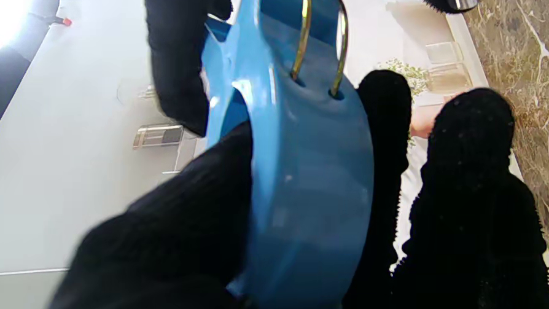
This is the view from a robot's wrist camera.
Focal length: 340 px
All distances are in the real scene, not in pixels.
Euclidean distance pixel (51, 109) to pixel (140, 179) ... 15.2 inches.
farther from lens, pixel (140, 179) or pixel (69, 125) ... Pixel (69, 125).
farthest of pixel (473, 29) and pixel (51, 109) ... Pixel (51, 109).
distance between pixel (473, 29) and pixel (69, 125) ... 37.1 inches.
pixel (80, 129) distance from viewpoint ... 34.7 inches.
pixel (48, 40) depth value ... 44.3 inches.
pixel (17, 156) camera distance ... 35.4 inches.
